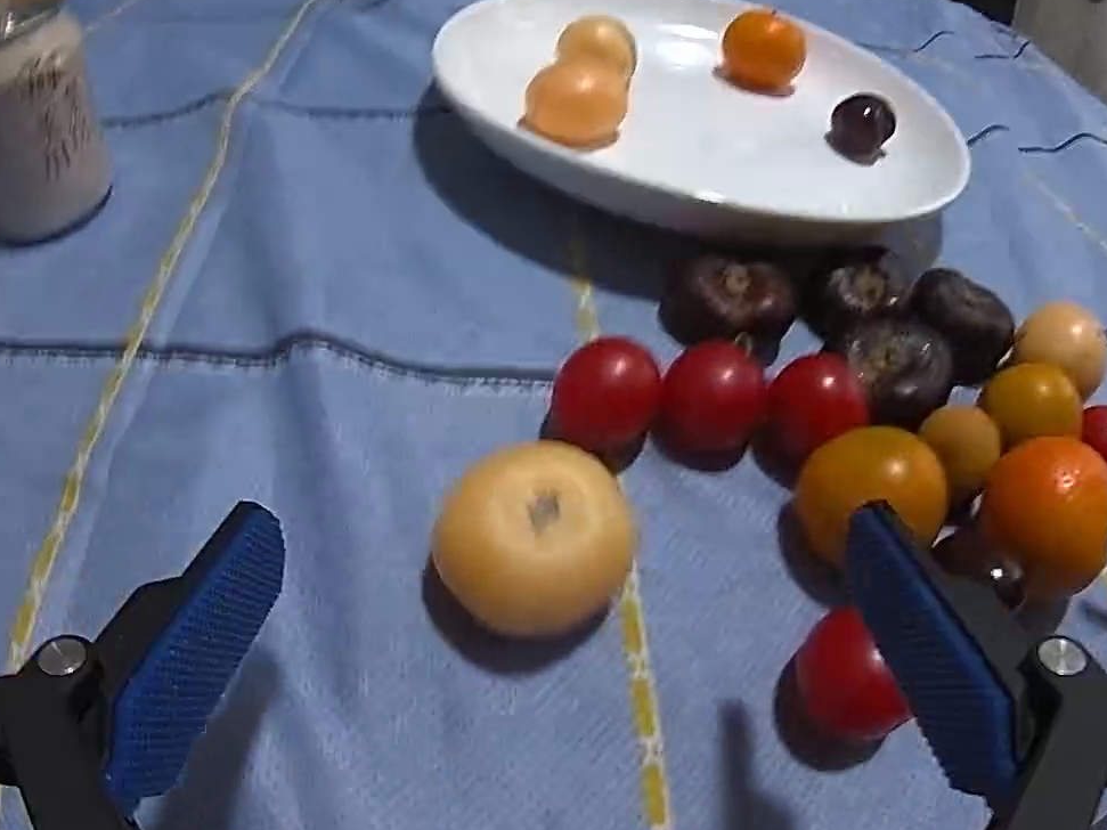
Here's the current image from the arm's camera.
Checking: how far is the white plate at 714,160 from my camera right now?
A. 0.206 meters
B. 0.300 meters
B
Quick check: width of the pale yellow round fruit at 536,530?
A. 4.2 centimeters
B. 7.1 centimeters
A
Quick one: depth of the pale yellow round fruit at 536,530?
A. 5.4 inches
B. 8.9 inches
A
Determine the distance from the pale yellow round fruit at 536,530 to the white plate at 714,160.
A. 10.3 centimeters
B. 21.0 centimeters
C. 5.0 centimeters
B
